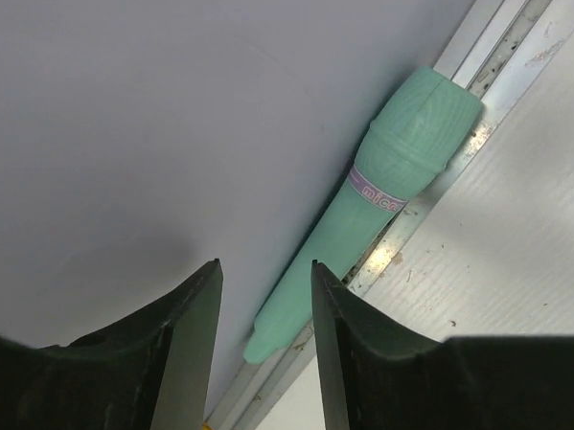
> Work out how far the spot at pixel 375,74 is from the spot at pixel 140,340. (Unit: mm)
Roughly 149 millimetres.
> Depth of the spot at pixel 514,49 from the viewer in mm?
I'd estimate 188 millimetres.
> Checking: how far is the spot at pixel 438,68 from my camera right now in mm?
About 206 millimetres from the camera.
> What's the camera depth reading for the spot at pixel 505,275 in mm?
It's about 192 millimetres away.
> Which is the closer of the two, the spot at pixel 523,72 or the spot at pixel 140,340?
The closer one is the spot at pixel 140,340.
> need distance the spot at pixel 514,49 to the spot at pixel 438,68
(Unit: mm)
Best guess: 35 millimetres.
